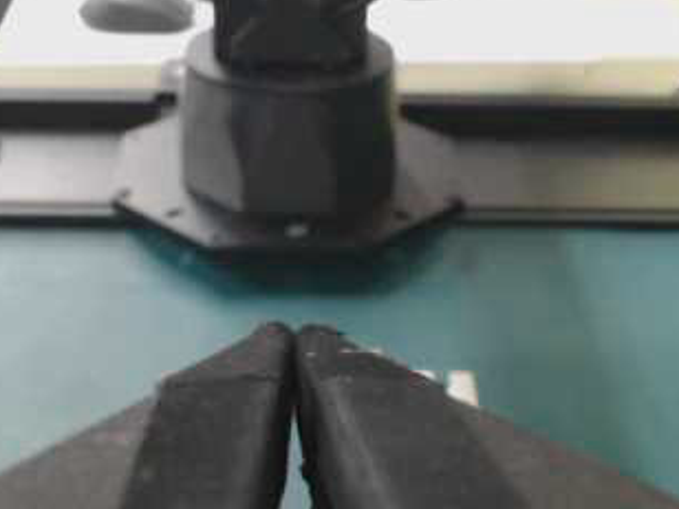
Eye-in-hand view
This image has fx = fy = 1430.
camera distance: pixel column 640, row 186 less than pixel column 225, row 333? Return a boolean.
false
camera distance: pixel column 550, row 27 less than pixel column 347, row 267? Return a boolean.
false
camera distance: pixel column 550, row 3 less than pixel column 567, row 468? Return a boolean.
false
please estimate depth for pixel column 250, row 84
approx. 76 centimeters
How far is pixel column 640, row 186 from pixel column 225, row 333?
approx. 30 centimeters
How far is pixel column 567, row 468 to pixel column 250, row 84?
approx. 66 centimeters
